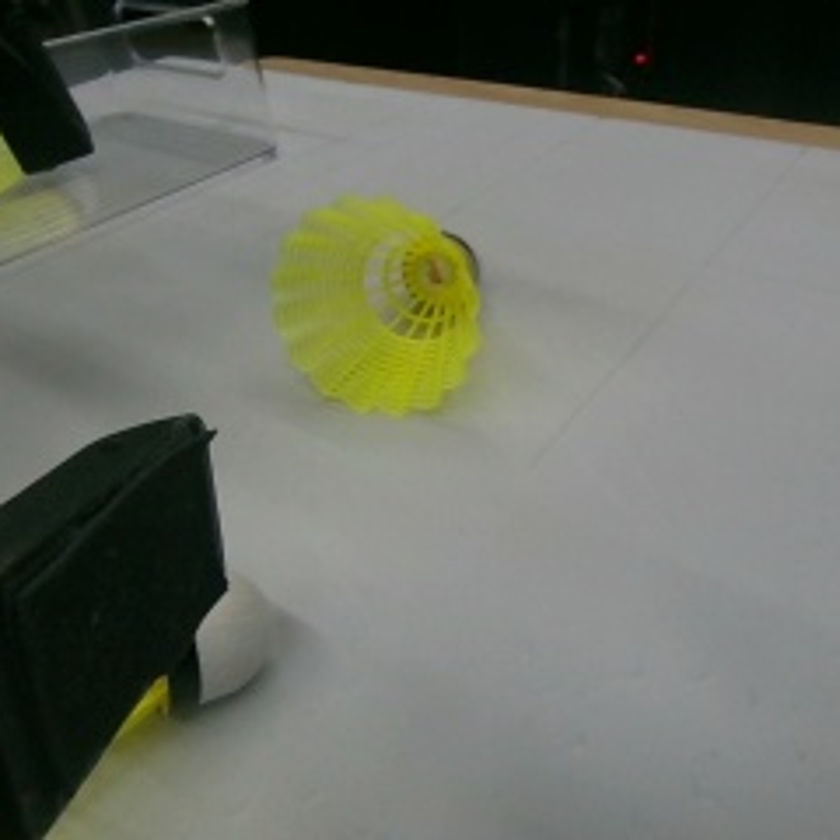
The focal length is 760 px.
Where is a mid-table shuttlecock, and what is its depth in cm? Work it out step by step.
Location: (383, 306)
Opposite edges: (376, 197), (376, 411)
Span in pixels = 411 − 197 = 214 px
Physical span ≈ 6.2 cm
Distance = focal length × physical span / span in pixels = 760 × 6.2 / 214 = 22.0 cm
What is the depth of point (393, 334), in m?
0.233
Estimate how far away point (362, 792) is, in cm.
14.1
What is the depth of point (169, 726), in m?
0.152
